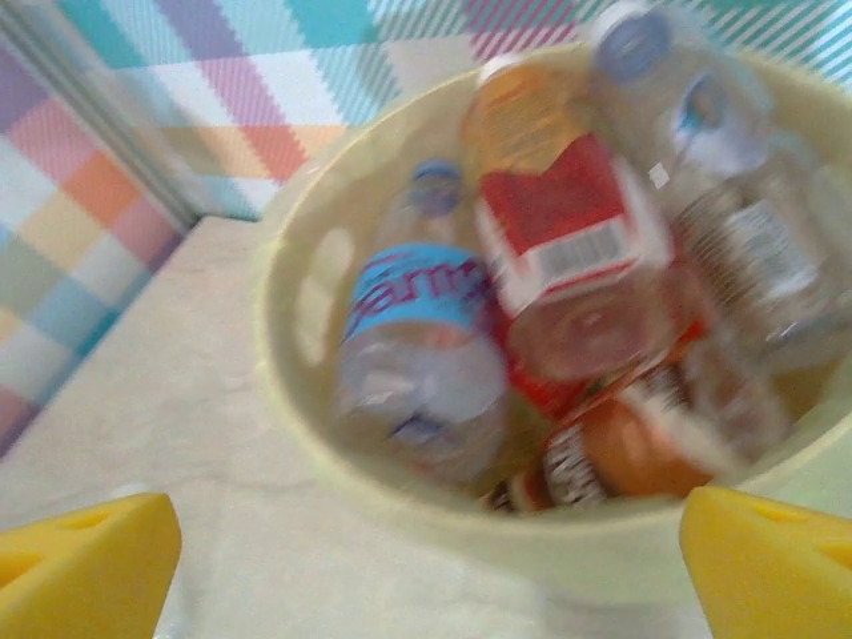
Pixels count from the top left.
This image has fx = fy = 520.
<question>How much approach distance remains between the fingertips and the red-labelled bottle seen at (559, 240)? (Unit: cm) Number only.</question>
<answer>11.0</answer>
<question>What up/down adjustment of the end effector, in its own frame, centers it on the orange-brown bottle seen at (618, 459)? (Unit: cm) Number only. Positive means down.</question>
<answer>5.9</answer>
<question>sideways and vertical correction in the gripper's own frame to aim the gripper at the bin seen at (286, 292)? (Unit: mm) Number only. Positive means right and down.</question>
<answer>-70, 31</answer>
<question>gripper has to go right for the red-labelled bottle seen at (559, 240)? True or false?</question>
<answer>True.</answer>
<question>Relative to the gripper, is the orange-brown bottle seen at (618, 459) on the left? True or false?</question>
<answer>False.</answer>
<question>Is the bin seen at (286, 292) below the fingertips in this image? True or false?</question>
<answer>False.</answer>
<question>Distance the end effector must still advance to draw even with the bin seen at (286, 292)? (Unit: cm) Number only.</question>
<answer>17.6</answer>
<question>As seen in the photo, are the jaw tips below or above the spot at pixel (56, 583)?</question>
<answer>Above.</answer>
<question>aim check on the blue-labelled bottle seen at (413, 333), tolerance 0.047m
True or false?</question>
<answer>True.</answer>
